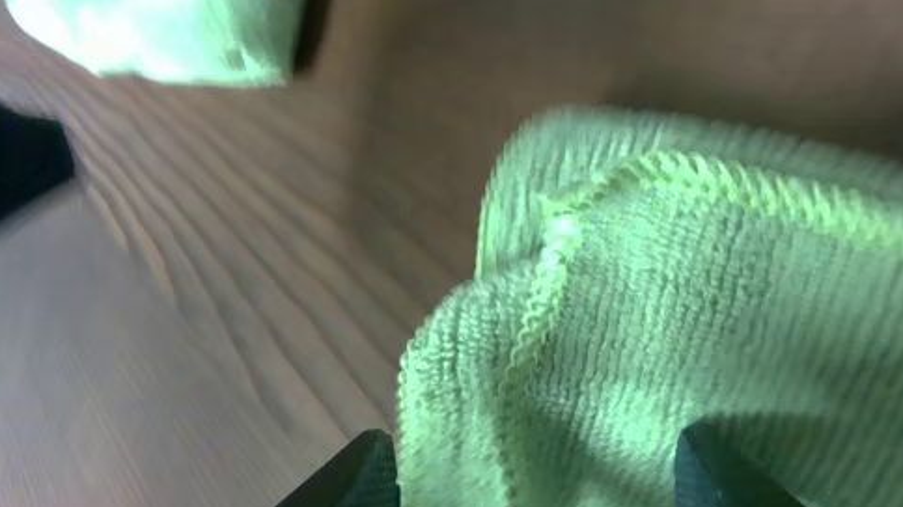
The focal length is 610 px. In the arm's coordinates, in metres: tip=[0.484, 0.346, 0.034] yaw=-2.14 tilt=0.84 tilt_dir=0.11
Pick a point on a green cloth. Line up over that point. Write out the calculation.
Green cloth: at (812, 293)
Spot straight below the gripper: (601, 458)
Offset right in the picture ≈ 0.039 m
Offset up in the picture ≈ 0.028 m
Picture right, in the arm's axes = (cos(yaw), sin(yaw)) = (cos(-2.14), sin(-2.14)) = (-0.539, -0.842)
Picture up, in the arm's axes = (-sin(yaw), cos(yaw)) = (0.842, -0.539)
Move = offset right × picture right + offset up × picture up = 0.039 × (-0.539, -0.842) + 0.028 × (0.842, -0.539) = (0.003, -0.048) m
Target = tip + move = (0.484, 0.346) + (0.003, -0.048) = (0.487, 0.298) m
Length of the move = √(0.003² + (-0.048)²) = 0.048 m
Lined up before moving (within 0.02 m)? 0.048 ≥ 0.02, so no
